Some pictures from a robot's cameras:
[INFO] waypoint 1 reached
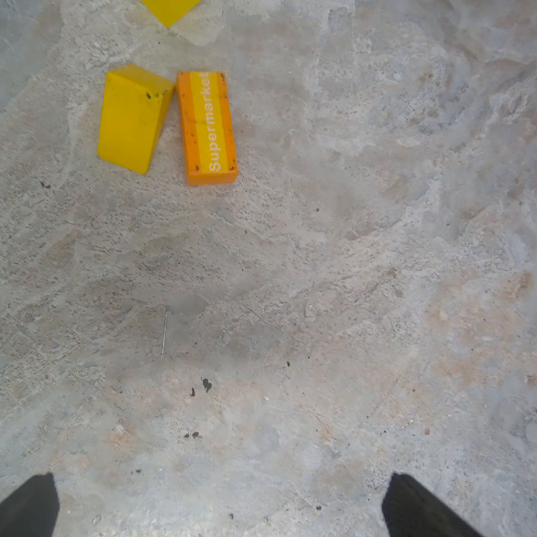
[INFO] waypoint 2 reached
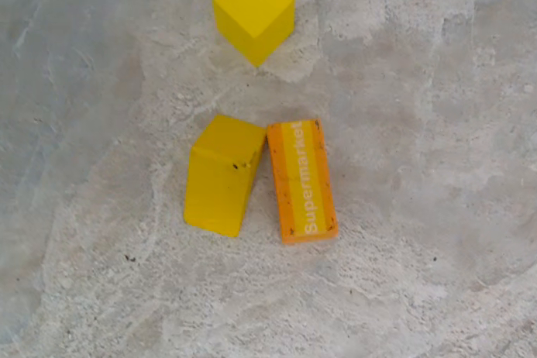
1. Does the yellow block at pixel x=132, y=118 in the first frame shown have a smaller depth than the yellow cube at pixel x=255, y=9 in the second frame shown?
Yes
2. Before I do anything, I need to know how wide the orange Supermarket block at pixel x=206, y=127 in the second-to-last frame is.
2.9 cm
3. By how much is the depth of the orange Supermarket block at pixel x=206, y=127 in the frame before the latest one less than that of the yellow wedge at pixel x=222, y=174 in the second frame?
5.3 cm
